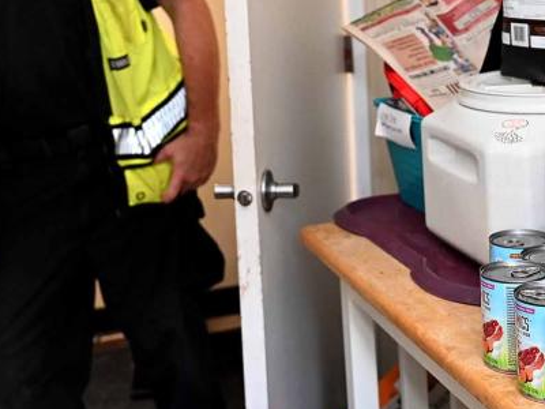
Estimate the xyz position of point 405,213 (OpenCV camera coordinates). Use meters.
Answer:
(0.20, 0.01, 1.64)

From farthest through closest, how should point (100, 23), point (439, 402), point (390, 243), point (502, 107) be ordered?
point (100, 23) > point (439, 402) > point (390, 243) > point (502, 107)

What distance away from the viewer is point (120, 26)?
7.32 feet

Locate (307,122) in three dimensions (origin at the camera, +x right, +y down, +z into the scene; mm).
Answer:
(62, -148, 1984)

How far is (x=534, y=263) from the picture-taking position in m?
1.08

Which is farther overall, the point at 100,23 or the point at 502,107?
the point at 100,23

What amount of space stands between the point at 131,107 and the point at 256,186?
706 mm

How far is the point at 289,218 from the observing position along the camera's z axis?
1870 mm

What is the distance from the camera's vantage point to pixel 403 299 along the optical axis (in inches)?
50.2

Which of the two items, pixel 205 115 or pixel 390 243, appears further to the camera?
pixel 205 115

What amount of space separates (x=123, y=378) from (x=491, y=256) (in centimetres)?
246

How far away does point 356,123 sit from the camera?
2.33m

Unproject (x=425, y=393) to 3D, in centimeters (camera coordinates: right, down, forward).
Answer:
(22, 27, 160)

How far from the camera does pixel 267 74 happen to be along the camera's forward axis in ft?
5.49

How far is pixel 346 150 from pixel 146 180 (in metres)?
0.42

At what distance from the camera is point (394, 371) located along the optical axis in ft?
6.29

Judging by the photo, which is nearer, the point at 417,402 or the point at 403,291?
the point at 403,291

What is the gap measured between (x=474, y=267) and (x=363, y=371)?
33 centimetres

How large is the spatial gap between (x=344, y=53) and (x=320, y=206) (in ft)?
1.22

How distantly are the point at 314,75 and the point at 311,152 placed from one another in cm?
15

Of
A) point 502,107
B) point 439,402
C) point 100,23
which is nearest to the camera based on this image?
point 502,107

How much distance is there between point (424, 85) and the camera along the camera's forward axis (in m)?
1.54

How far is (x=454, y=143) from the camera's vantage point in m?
1.29
